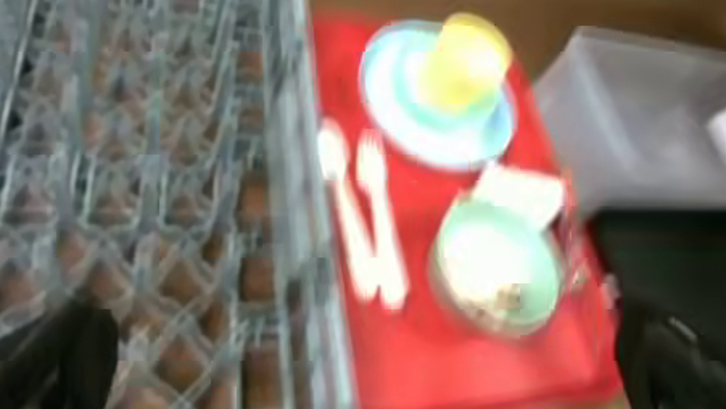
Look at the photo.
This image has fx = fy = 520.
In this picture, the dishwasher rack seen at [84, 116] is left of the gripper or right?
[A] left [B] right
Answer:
[A]
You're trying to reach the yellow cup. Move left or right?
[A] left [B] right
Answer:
[B]
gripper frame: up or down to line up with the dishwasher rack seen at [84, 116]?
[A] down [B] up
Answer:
[A]
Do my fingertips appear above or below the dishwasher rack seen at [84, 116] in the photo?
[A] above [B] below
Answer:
[B]
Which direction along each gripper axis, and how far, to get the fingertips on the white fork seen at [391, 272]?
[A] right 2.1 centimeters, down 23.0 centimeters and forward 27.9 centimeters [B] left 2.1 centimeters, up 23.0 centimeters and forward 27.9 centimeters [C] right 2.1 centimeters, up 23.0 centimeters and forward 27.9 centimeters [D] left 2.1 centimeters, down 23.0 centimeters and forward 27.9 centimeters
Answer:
[A]
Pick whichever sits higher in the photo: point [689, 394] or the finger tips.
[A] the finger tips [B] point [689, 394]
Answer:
[A]
